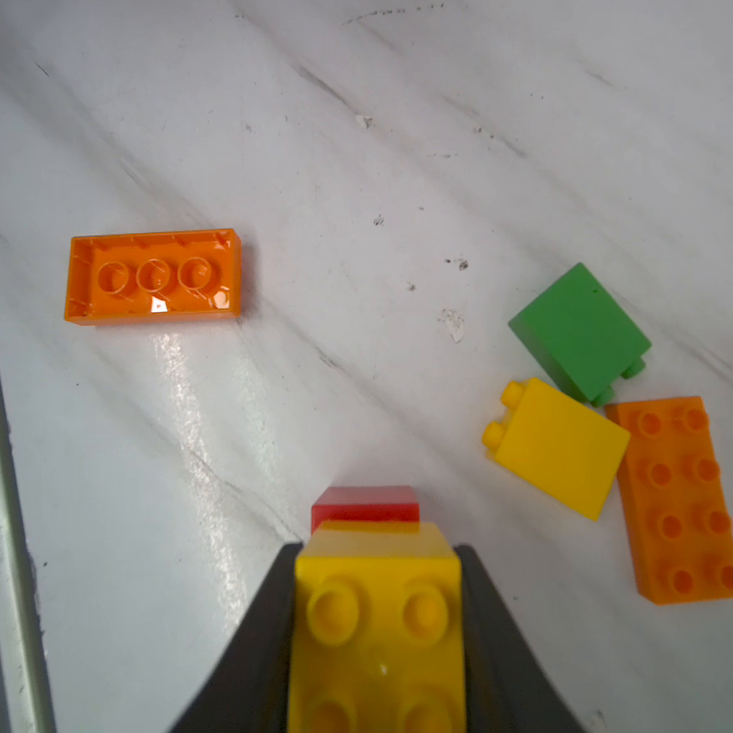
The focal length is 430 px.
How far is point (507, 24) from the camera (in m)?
0.20
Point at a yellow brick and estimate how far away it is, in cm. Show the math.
Location: (378, 665)
Edge pixels: (294, 627), (461, 627)
Size in pixels = 461 - 294 = 167 px
True size: about 2.9 cm
Depth = focal length * true size / size in pixels = 430 * 2.9 / 167 = 7.5 cm
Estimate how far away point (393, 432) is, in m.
0.16
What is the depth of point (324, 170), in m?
0.19
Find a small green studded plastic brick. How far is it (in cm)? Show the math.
Location: (574, 328)
Edge pixels: (546, 372), (620, 308)
Size in pixels = sqrt((620 - 546)^2 + (372 - 308)^2) = 98 px
True size: about 3.4 cm
Depth = focal length * true size / size in pixels = 430 * 3.4 / 98 = 14.9 cm
